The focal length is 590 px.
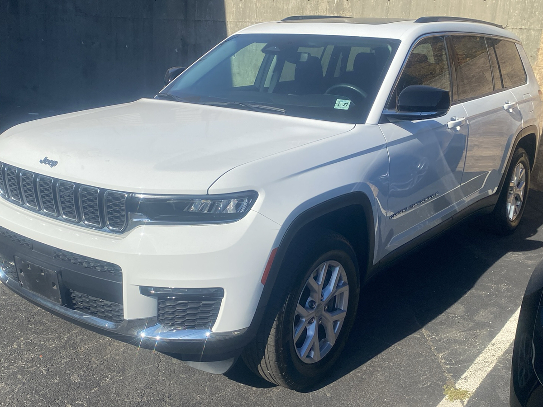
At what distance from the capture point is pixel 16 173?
2865 millimetres

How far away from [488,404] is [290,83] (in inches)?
86.0

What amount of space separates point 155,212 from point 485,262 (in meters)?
3.35

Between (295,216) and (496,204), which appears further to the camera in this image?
(496,204)

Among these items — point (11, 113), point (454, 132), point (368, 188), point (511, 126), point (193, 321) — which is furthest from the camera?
point (11, 113)

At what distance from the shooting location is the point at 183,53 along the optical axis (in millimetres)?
10312

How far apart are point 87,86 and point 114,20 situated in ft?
5.00

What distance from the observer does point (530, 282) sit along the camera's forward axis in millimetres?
2433

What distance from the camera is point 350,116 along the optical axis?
131 inches

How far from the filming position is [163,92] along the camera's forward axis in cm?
423

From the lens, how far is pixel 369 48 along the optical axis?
12.2 ft

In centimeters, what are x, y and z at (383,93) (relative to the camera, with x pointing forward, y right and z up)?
(341, 64, 63)

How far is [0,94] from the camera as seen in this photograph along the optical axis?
13.2m

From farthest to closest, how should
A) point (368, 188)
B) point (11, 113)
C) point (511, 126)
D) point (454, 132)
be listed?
point (11, 113) → point (511, 126) → point (454, 132) → point (368, 188)

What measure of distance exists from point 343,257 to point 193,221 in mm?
909

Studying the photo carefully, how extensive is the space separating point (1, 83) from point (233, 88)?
438 inches

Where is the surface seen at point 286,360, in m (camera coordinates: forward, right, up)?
(2.77, 0.07, -0.74)

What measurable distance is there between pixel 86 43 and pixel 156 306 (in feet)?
33.8

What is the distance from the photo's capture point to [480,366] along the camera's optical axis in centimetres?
334

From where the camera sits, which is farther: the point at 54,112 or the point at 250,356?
the point at 54,112

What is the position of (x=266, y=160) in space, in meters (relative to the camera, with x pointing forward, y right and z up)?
(2.61, -0.02, 0.19)

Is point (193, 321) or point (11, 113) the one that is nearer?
point (193, 321)

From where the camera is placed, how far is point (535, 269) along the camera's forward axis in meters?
2.47
